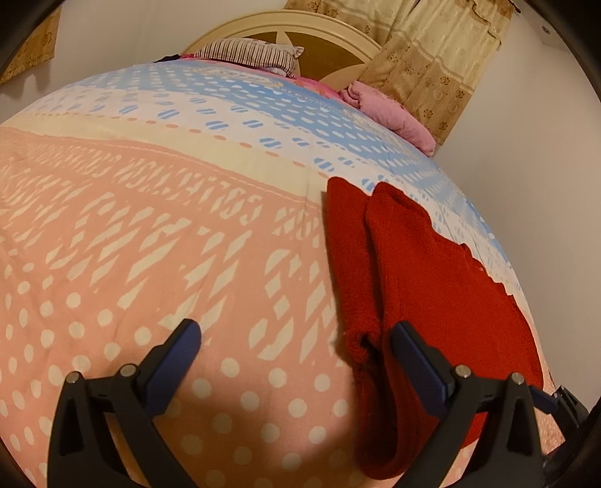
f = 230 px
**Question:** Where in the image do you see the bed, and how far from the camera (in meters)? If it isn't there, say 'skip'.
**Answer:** column 157, row 240, 0.127 metres

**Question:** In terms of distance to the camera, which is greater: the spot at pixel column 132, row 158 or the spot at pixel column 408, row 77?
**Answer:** the spot at pixel column 408, row 77

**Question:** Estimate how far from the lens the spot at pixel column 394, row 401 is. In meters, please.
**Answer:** around 0.091 metres

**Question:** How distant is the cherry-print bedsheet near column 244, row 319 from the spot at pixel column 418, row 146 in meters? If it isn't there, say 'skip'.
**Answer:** skip

